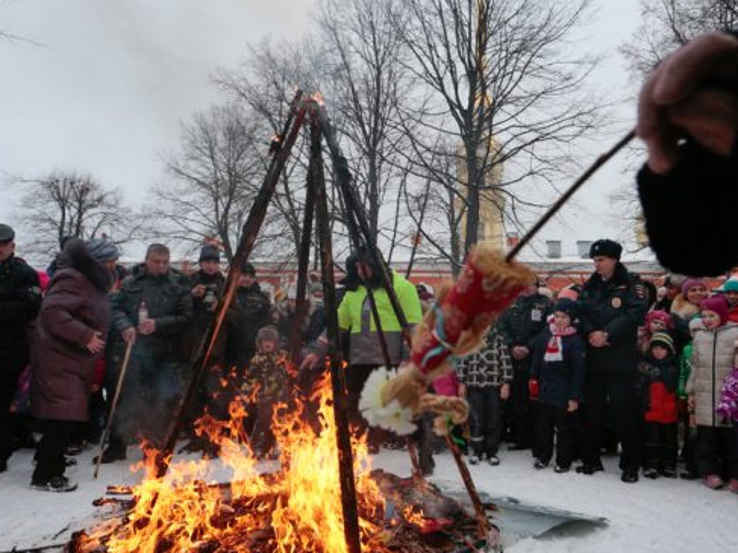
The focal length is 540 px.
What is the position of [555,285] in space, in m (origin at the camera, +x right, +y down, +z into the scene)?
(11.30, 0.55, 32.13)

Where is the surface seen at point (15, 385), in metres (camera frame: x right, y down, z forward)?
(-3.73, 1.16, 5.86)

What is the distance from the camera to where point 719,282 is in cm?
2414

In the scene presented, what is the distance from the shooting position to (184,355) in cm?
679

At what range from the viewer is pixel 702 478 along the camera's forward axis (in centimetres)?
563

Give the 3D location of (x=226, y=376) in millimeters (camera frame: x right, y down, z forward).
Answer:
(-1865, 1321, 7162)

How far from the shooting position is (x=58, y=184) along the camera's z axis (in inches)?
1603

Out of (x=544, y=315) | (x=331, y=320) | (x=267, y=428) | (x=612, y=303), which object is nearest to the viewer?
(x=331, y=320)

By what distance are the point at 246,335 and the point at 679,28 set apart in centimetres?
1382

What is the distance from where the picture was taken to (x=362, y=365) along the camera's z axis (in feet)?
21.7

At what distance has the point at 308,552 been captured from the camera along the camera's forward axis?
323 centimetres

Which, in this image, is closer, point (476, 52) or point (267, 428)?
point (267, 428)

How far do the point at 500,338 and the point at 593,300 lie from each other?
4.32 feet

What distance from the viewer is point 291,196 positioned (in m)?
19.7

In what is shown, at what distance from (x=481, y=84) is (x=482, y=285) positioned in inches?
576

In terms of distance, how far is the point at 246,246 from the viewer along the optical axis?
11.3 ft

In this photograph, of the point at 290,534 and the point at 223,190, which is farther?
the point at 223,190

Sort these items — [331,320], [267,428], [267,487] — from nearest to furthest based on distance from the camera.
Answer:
[331,320] → [267,487] → [267,428]

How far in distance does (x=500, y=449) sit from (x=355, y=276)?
10.4 feet

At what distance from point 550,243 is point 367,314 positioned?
116ft

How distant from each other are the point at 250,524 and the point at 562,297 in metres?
4.43

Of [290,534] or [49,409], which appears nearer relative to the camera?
[290,534]

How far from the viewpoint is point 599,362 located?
5953 mm
